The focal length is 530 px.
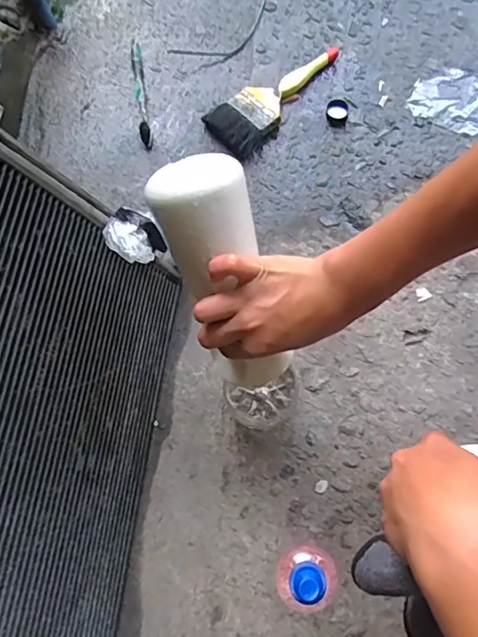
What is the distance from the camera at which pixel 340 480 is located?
557mm

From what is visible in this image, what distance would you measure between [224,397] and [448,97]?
495 millimetres

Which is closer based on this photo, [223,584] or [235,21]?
[223,584]

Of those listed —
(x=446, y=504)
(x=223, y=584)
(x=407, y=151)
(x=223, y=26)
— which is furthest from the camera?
(x=223, y=26)

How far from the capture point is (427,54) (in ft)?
2.350

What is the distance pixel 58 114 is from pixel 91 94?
0.171 feet

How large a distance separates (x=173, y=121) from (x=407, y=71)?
0.327 m

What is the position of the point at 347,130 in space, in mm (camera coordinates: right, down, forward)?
(145, -249, 694)

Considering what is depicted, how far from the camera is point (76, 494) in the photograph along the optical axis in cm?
49.2

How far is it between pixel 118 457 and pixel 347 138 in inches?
19.03

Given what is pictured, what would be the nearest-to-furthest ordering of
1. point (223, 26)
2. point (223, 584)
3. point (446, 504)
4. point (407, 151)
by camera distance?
point (446, 504)
point (223, 584)
point (407, 151)
point (223, 26)

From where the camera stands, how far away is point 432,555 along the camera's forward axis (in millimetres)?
238

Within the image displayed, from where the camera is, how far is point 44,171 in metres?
0.463

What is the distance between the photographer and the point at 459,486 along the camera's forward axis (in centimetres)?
25.7

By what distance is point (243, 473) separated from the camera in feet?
1.868

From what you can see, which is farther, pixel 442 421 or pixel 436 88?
pixel 436 88

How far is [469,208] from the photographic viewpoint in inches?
12.40

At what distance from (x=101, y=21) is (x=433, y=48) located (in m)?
0.470

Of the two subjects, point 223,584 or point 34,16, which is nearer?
point 223,584

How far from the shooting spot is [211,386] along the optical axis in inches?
23.52

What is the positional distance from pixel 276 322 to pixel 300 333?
0.021 m

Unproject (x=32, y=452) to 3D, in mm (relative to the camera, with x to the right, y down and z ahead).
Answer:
(-170, 112, 451)

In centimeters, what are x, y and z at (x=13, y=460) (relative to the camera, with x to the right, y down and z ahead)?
(-17.9, 11.4, 43.5)
